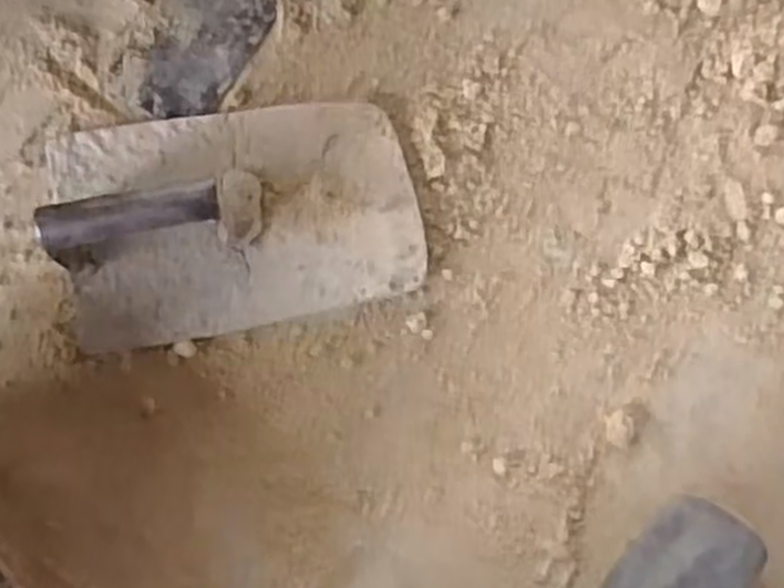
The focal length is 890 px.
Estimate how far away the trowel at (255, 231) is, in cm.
54.4
